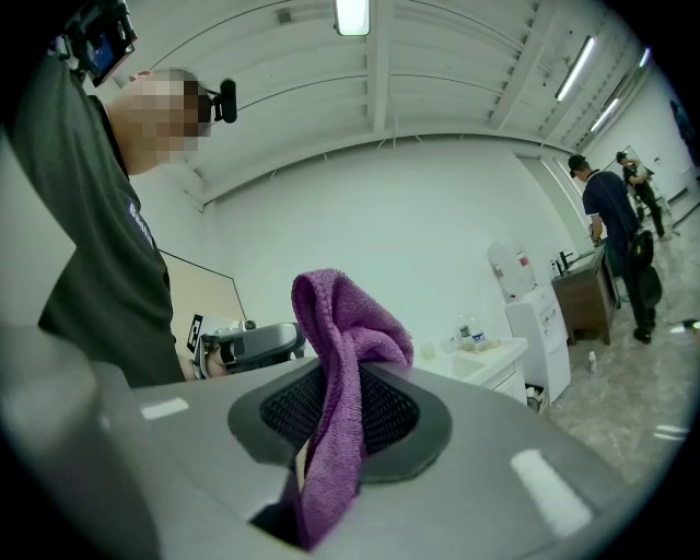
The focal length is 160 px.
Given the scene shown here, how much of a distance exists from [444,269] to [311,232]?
3.530ft

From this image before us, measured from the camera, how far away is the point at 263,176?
61.00 inches

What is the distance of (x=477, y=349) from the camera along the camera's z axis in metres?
0.68

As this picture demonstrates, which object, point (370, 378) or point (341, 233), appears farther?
point (341, 233)

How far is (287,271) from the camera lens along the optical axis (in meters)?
1.24

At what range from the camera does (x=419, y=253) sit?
117.5cm

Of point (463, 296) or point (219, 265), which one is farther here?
point (219, 265)

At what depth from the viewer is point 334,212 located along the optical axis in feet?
4.39

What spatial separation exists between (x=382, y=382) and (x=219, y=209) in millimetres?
2178

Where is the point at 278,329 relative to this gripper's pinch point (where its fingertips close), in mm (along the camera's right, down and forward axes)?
(-62, 0, 49)

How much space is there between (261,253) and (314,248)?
1.529 feet

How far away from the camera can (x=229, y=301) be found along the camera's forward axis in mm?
1065

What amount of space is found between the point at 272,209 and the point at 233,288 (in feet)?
2.59

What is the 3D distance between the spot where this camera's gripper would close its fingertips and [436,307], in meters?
1.16

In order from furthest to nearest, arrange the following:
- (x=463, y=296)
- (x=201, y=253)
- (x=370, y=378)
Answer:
1. (x=201, y=253)
2. (x=463, y=296)
3. (x=370, y=378)

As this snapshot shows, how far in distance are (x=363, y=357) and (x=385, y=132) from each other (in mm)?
1980

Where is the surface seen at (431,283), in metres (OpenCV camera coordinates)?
(0.604, 0.049, 1.106)

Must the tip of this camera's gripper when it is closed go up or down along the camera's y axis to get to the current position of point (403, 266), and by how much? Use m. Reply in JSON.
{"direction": "up", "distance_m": 0.130}

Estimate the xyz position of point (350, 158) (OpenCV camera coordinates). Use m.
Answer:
(0.040, -1.239, 1.510)

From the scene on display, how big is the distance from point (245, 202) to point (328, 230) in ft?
3.26

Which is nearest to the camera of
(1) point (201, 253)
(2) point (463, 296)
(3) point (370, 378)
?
(3) point (370, 378)

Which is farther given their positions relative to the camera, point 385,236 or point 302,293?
point 385,236

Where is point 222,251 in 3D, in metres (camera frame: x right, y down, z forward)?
(-1.178, -0.247, 1.352)

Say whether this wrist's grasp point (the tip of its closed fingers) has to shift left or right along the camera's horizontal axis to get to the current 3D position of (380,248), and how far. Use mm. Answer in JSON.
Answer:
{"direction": "right", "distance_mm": 256}

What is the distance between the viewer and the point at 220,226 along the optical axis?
1.43 m

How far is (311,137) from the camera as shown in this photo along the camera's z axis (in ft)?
4.47

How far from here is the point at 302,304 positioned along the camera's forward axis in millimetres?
96
